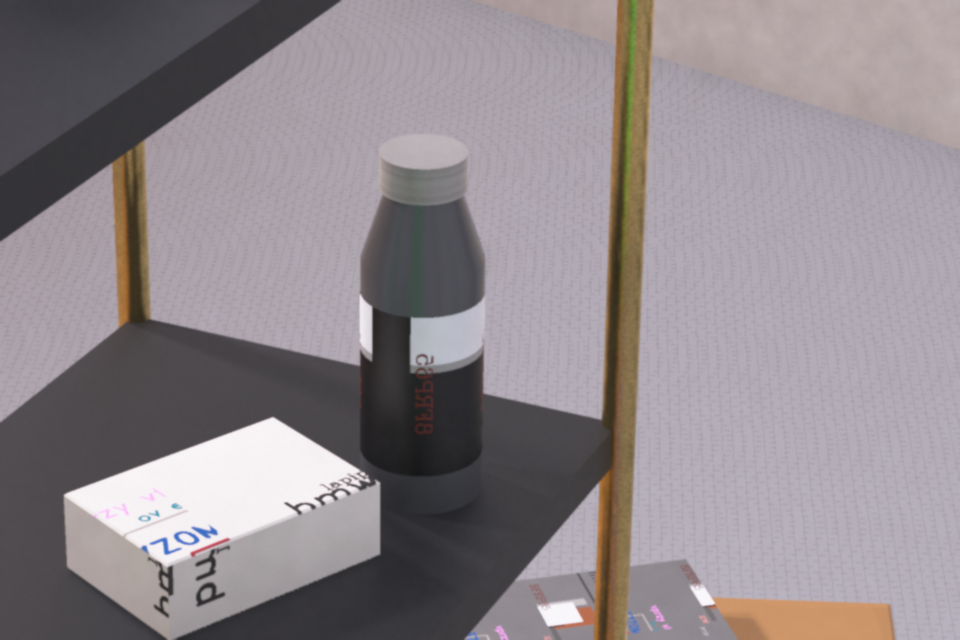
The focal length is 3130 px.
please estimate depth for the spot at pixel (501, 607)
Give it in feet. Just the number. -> 4.9
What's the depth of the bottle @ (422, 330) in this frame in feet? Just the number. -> 3.4
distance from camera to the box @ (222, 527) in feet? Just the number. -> 3.3
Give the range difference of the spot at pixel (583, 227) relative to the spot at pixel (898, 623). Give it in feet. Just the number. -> 2.5
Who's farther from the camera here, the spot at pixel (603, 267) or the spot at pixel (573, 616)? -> spot at pixel (603, 267)
